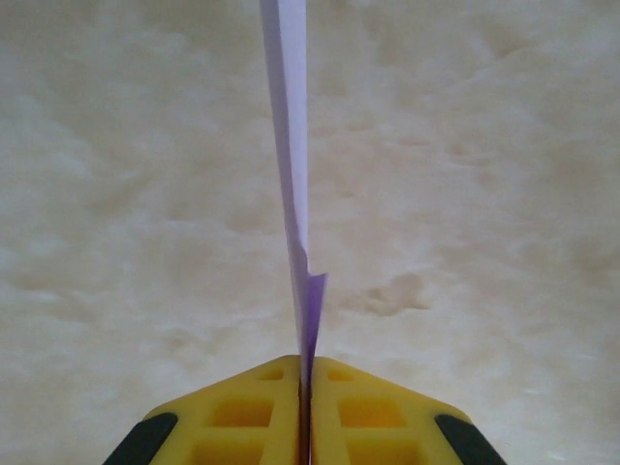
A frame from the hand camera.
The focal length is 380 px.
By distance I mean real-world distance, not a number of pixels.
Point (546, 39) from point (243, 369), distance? About 31.9 cm.
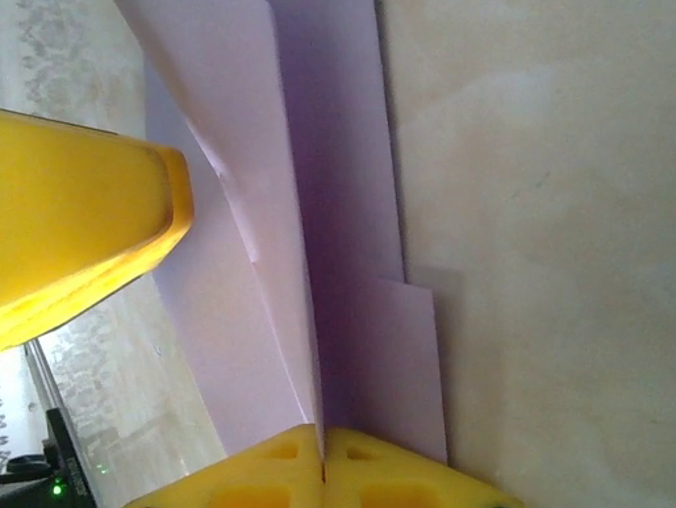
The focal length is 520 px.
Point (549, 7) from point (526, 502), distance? About 6.0 cm.
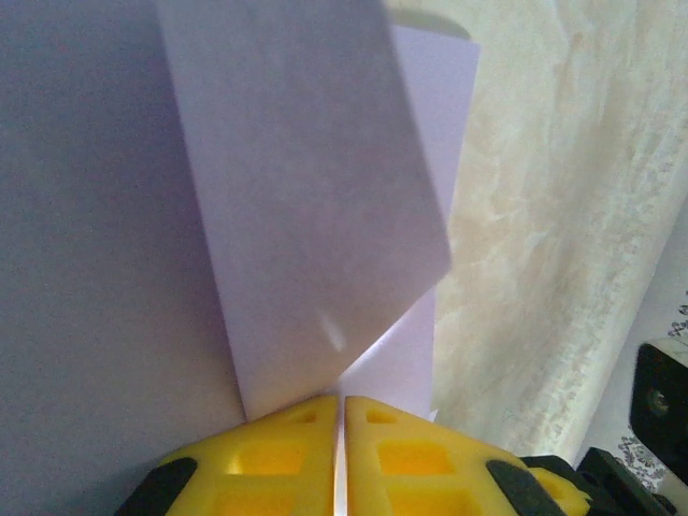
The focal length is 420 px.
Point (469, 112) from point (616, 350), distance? About 53.2 cm.
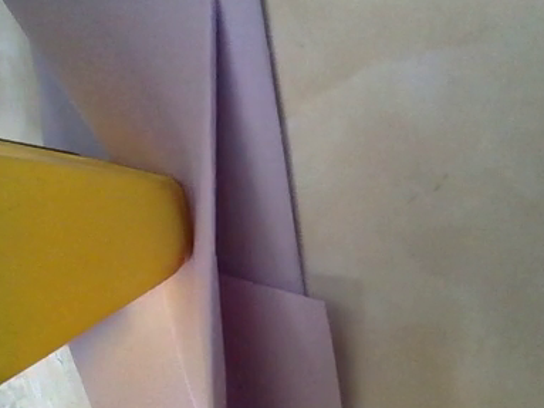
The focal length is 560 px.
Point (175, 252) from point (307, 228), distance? About 2.5 cm.
